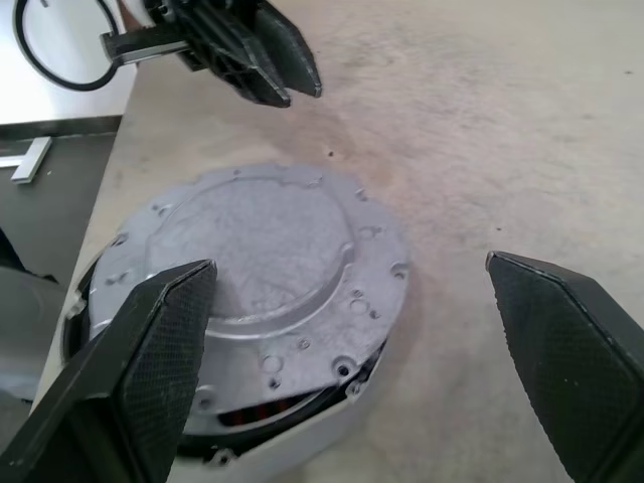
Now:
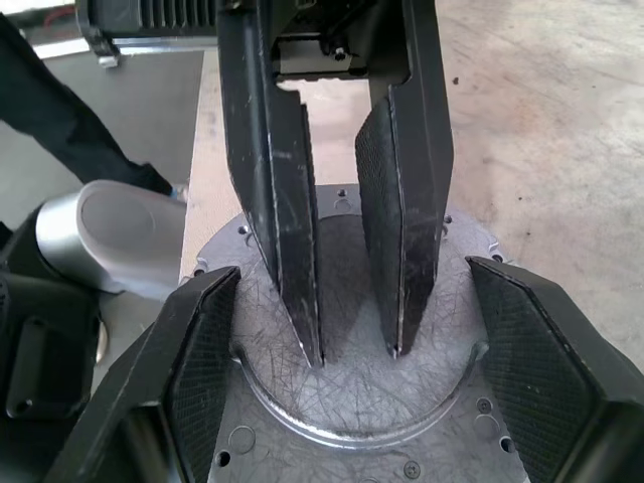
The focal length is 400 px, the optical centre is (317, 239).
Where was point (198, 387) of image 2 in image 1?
on the gripper
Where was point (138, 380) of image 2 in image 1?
on the gripper
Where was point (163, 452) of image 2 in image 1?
on the gripper
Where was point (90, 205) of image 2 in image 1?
out of view
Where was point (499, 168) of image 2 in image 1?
hidden
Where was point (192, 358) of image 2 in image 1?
on the gripper
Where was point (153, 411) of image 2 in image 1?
on the gripper
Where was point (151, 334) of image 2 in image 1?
on the gripper
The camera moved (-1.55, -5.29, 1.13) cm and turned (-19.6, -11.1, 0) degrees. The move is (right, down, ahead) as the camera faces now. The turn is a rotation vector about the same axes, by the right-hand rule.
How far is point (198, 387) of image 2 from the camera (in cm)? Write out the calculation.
Same point in image 1: it moves with the camera, so can't triangulate
Estimated depth ~ 7.0 cm
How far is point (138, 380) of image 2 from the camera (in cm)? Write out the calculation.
Same point in image 1: it moves with the camera, so can't triangulate
Estimated depth ~ 6.1 cm
